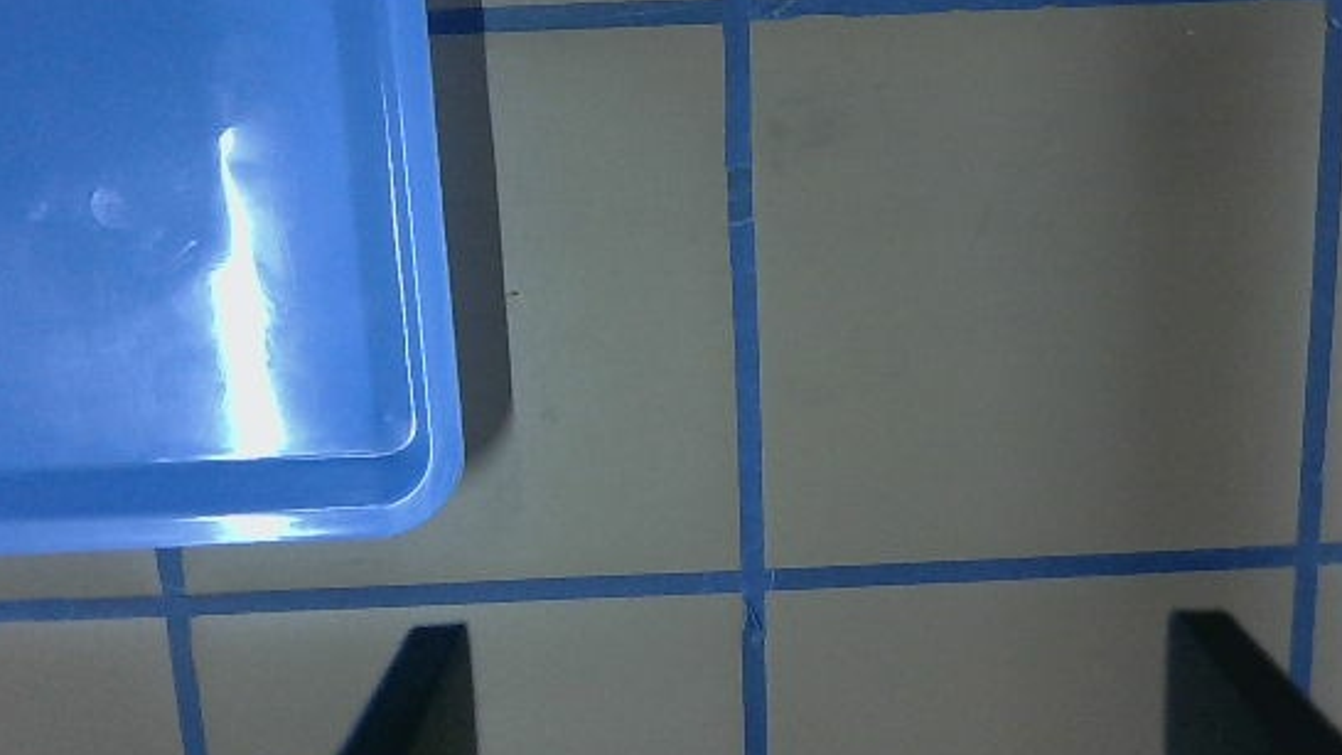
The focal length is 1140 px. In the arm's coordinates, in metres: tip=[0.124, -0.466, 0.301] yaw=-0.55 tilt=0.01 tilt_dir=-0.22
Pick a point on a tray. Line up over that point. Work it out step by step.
Tray: at (195, 340)
Going straight down, the gripper lands at: (749, 292)
Offset right in the image ≈ -0.226 m
Offset up in the image ≈ -0.014 m
Image right, in the arm's axes = (cos(yaw), sin(yaw)) = (cos(-0.55), sin(-0.55)) = (0.853, -0.523)
Image up, in the arm's axes = (-sin(yaw), cos(yaw)) = (0.523, 0.853)
Move = offset right × image right + offset up × image up = -0.226 × (0.853, -0.523) + (-0.014) × (0.523, 0.853) = (-0.200, 0.106) m
Goal = tip + move = (0.124, -0.466) + (-0.200, 0.106) = (-0.076, -0.360) m
Distance to move = √((-0.200)² + 0.106²) = 0.226 m
Already lined up (within 0.02 m)? 0.226 ≥ 0.02, so no
